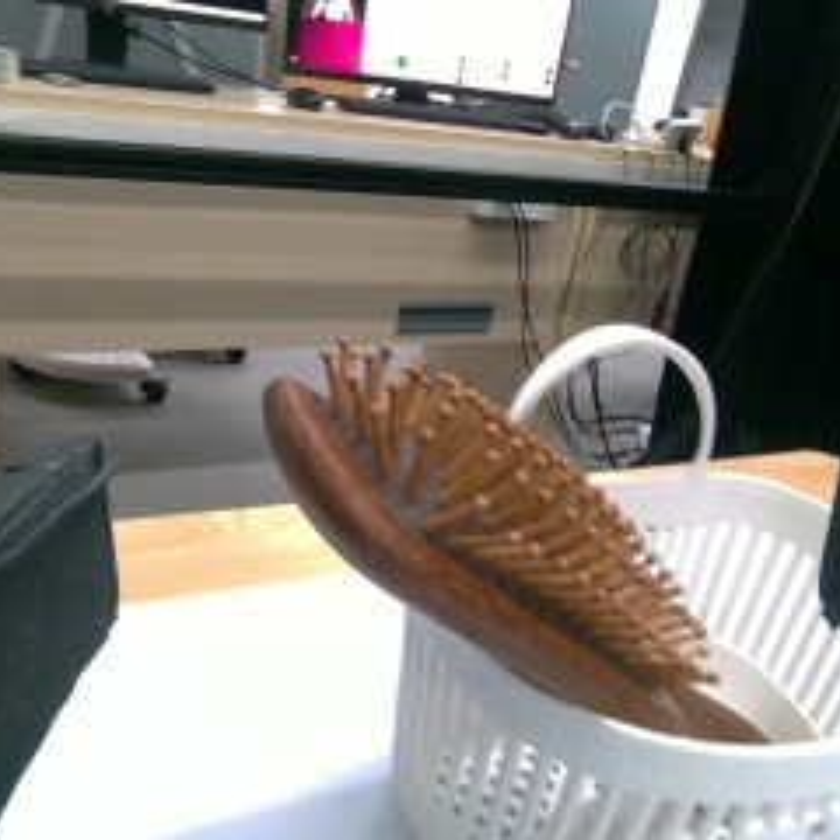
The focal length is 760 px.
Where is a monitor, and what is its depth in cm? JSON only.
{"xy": [463, 47], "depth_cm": 159.7}
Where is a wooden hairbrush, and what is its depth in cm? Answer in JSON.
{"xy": [453, 509], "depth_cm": 14.5}
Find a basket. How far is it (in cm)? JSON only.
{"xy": [516, 764], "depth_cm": 18.7}
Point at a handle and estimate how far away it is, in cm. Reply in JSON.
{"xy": [614, 337], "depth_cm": 23.7}
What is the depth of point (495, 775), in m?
0.20
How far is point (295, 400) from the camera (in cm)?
16.1
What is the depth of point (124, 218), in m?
1.22
